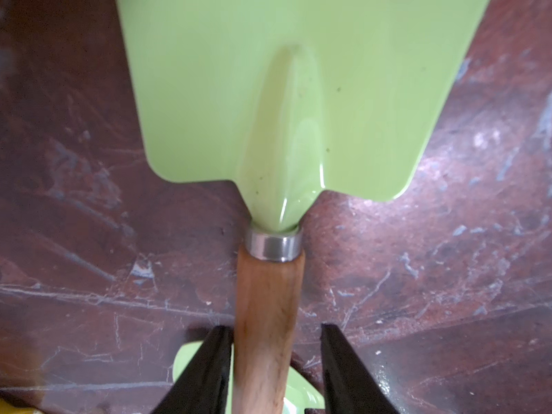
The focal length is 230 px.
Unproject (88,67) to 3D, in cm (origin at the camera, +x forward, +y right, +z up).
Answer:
(6.3, -5.1, 3.6)

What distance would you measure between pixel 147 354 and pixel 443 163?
0.176m

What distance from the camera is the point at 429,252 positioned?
87 mm

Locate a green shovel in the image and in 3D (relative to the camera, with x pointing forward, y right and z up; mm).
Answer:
[285, 89], at (58, 2, 28)

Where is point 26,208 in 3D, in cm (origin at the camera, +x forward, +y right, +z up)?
(9.0, -9.7, -0.1)

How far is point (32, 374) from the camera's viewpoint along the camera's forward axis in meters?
0.169

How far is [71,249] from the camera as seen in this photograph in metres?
0.100

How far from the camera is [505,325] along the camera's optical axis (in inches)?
4.11

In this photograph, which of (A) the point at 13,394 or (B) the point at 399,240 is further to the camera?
(A) the point at 13,394

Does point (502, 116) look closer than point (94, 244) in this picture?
Yes

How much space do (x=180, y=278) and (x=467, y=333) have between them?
0.136m

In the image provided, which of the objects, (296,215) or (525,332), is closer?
(296,215)

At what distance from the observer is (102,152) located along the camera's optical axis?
0.076 metres

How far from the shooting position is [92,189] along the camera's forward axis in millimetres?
83

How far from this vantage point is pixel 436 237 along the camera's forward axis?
84mm

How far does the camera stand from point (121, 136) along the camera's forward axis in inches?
2.85

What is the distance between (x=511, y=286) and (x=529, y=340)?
40mm
